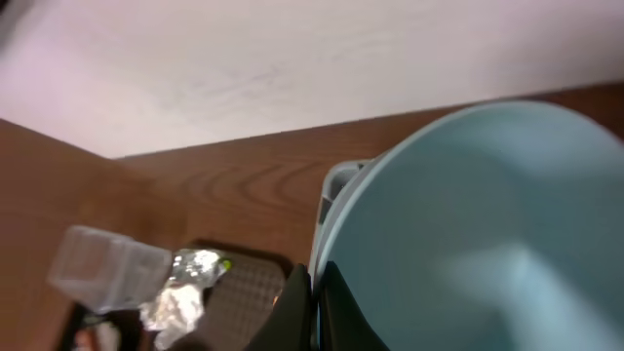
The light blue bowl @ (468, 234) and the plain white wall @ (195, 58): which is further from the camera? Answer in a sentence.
The plain white wall is further.
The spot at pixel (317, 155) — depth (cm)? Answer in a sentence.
The depth is 50.4 centimetres.
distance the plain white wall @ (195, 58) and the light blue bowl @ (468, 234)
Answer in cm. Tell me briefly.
Straight line: 39.0 centimetres.
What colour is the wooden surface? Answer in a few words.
Reddish brown
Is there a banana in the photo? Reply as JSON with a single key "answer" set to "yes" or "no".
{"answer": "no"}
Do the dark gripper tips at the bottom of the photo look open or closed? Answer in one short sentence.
The gripper tips look closed, or nearly so.
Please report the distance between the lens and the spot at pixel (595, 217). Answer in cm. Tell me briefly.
Roughly 12.3 centimetres.
